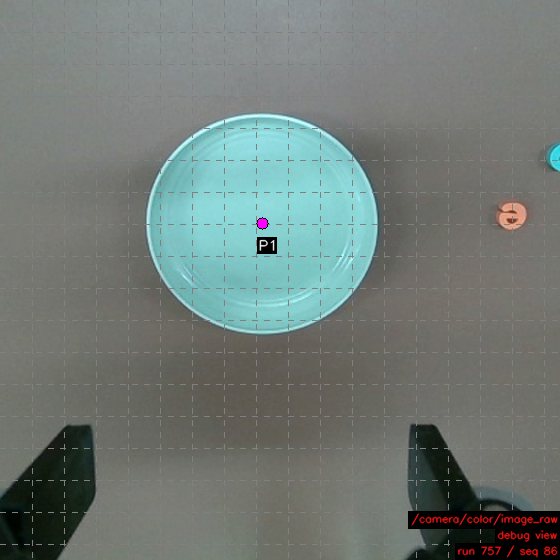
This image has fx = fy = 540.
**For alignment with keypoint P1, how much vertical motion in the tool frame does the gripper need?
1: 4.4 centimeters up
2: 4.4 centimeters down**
1

